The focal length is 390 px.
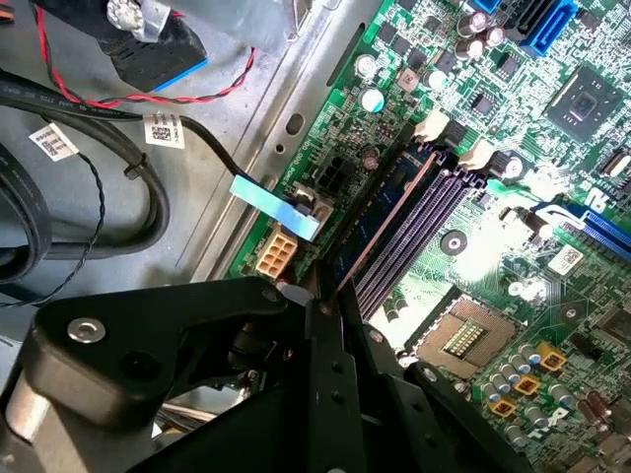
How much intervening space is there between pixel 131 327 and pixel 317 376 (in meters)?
0.035

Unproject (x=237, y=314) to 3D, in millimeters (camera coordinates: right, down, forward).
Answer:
(-18, 18, 89)

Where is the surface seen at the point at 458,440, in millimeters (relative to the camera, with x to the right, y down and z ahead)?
(32, 45, 84)

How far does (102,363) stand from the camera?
0.059 m

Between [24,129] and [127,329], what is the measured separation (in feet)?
0.386

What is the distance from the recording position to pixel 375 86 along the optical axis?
0.146 meters

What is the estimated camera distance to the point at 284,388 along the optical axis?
2.91 inches

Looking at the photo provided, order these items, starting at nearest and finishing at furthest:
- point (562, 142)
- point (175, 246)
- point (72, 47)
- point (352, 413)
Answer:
point (352, 413)
point (72, 47)
point (562, 142)
point (175, 246)

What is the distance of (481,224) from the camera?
170mm

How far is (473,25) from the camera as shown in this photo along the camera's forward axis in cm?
13.4

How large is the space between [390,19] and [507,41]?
4.3cm

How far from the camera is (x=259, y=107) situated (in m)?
0.153

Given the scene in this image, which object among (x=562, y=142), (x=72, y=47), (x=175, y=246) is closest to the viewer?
(x=72, y=47)

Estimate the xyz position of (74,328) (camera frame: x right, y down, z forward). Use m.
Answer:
(-0.039, 0.015, 0.062)

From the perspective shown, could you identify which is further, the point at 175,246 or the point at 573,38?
the point at 175,246

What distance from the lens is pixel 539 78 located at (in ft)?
0.476

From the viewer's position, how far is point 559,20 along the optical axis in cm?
13.2

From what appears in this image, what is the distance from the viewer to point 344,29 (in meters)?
0.138

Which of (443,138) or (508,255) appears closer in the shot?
(443,138)

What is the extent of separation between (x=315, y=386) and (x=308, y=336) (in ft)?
0.062

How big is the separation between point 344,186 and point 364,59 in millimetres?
49

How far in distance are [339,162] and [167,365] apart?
0.371 ft

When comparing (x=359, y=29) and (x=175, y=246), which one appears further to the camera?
(x=175, y=246)
